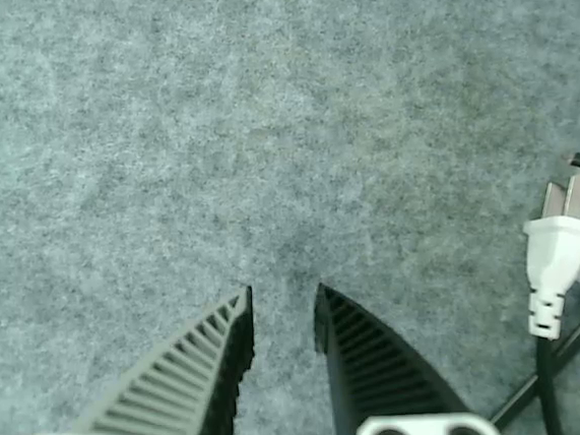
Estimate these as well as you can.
The point at column 514, row 100 — depth, in inches? Tell me briefly. Roughly 6.2 inches from the viewpoint.
Where along the depth axis is the point at column 464, row 299, counting from the camera, in inches? Tell me briefly. Around 5.9 inches.
What's the range from the camera to the point at column 87, row 399, in inches? Tell me briefly. Roughly 5.7 inches from the viewpoint.
What's the depth of the point at column 7, row 412 in this frame, in inches? Answer in a sentence. It's about 5.7 inches away.
What is the depth value of the point at column 143, row 128, in inches? Tell me briefly. 6.1 inches from the camera.
depth of the point at column 12, row 294
Report lengths in inches. Tell me briefly. Somewhere near 5.8 inches.
Depth estimate for the point at column 81, row 383, please. Report lengths in inches. Tell me briefly. Approximately 5.8 inches.
